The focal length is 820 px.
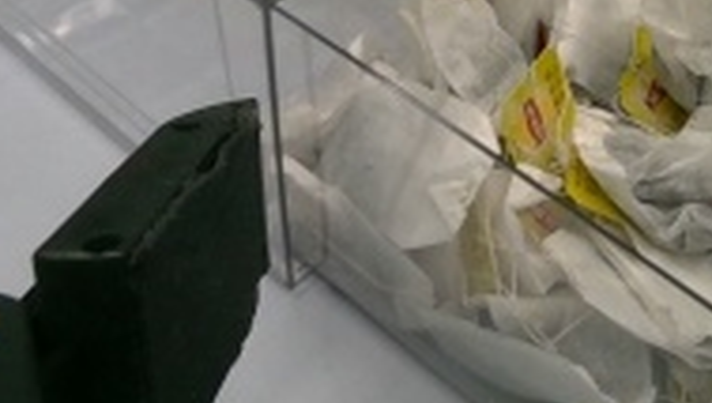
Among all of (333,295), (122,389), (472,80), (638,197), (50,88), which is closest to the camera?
(122,389)

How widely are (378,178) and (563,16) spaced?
0.241ft

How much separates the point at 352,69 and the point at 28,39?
0.572ft

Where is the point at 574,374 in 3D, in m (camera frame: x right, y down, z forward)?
(0.049, 0.039, 0.184)

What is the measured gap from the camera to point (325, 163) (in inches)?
8.95

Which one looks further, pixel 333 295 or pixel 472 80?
pixel 333 295

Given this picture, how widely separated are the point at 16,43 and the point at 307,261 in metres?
0.150

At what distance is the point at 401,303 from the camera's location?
0.740ft

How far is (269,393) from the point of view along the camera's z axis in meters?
0.237

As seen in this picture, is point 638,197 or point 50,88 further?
point 50,88

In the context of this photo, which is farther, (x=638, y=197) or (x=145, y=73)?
(x=145, y=73)

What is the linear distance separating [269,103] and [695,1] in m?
0.120

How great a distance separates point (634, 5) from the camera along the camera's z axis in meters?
0.246

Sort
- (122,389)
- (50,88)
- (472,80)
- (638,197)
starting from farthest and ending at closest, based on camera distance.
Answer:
(50,88) → (472,80) → (638,197) → (122,389)

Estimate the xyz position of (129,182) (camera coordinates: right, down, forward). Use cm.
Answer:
(-2.2, -0.2, 8.4)

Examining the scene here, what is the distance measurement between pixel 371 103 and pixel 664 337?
0.086 meters

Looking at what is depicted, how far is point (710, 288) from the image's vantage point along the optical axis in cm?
19.4

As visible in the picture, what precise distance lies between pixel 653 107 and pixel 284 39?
4.84 inches

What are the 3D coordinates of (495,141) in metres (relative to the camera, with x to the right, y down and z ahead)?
(0.035, -0.015, 0.202)

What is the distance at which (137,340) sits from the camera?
0.242 ft

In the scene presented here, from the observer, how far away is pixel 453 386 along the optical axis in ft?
0.768

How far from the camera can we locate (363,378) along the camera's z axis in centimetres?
24.0

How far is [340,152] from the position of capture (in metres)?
0.225
